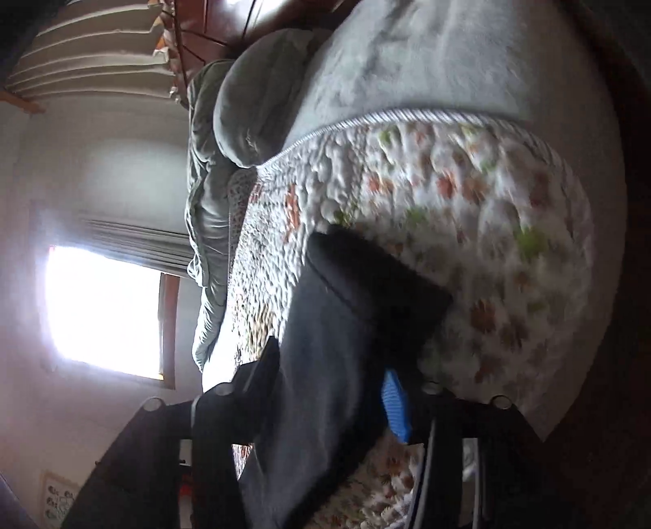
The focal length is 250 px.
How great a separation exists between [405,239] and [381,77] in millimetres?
149

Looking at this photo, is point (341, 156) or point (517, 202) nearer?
point (517, 202)

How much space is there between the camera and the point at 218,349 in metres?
1.173

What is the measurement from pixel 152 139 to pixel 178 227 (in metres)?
0.873

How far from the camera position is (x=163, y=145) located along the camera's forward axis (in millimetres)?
1606

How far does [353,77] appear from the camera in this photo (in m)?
0.192

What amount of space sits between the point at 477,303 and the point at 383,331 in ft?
0.146

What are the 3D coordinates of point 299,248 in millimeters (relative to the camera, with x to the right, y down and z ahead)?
(-24, -28, 237)

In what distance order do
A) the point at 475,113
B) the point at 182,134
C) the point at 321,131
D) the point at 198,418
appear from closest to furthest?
the point at 198,418 → the point at 475,113 → the point at 321,131 → the point at 182,134

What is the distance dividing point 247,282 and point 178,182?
1.844m

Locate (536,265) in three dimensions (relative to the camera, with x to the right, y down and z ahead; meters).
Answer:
(0.079, -0.005, 0.069)

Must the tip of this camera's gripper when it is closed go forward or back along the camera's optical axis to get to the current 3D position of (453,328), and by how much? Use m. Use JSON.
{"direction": "back", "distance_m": 0.031}

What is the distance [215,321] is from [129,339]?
1.793m

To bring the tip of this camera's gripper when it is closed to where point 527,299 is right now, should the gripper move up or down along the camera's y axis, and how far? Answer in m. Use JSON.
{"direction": "up", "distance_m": 0.028}

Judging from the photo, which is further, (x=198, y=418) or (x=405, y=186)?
(x=405, y=186)

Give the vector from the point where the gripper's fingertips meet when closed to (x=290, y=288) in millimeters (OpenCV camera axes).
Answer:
(-35, -26, 115)

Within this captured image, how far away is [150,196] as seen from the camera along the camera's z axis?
166.5 centimetres

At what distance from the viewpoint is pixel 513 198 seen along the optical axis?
2.96 inches

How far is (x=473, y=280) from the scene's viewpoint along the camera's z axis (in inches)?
3.62

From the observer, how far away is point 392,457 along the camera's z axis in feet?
0.372

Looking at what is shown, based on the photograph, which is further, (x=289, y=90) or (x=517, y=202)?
(x=289, y=90)

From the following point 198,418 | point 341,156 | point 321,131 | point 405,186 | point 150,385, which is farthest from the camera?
point 150,385

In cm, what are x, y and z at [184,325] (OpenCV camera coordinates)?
(-136.7, 46.0, 213.2)

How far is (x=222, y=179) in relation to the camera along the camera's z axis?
64.9 cm

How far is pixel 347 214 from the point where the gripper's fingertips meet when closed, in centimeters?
10.6

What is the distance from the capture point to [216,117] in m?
0.495

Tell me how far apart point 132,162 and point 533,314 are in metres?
2.495
